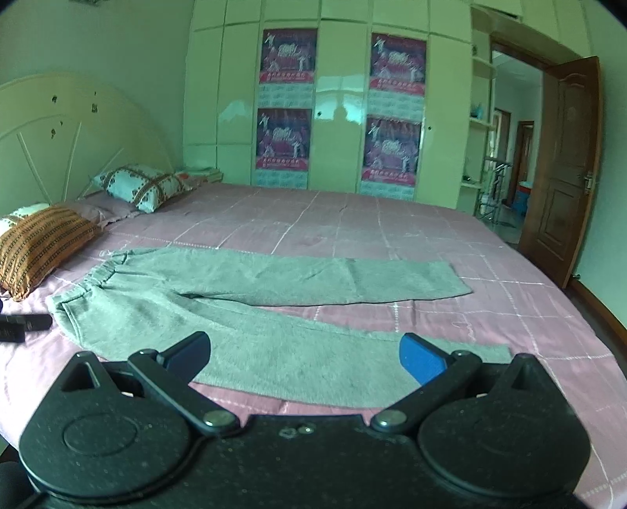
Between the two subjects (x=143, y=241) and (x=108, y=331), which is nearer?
(x=108, y=331)

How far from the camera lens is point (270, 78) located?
1.609 meters

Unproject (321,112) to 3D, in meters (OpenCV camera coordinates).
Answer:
(0.082, -0.973, 1.687)

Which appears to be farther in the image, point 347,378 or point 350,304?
point 350,304

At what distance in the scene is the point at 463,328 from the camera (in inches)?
18.45

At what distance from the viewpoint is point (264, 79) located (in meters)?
1.616

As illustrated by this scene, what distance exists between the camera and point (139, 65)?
3.747ft

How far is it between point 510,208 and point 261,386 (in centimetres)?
528.5

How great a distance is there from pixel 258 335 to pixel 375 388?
0.193 m

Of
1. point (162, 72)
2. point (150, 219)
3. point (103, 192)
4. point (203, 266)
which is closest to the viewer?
point (203, 266)

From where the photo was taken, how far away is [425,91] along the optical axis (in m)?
1.523

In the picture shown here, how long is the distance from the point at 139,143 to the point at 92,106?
0.428m

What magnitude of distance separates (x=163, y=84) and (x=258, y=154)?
0.819 meters

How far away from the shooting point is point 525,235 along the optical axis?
221.9 centimetres

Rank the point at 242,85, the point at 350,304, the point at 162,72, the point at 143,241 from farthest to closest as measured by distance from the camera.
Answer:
the point at 242,85 > the point at 162,72 > the point at 143,241 > the point at 350,304

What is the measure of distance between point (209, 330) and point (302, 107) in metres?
1.675

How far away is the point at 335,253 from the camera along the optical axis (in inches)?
28.79

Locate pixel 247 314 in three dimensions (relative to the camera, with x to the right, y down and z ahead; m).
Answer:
(-0.103, 0.083, 0.484)

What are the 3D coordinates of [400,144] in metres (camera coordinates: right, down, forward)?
(0.586, -0.776, 1.713)

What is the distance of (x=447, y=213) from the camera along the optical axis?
122.4cm

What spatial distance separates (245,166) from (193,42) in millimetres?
1049

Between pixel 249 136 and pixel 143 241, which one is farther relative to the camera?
pixel 249 136

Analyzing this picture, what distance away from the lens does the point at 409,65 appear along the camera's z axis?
1458 millimetres
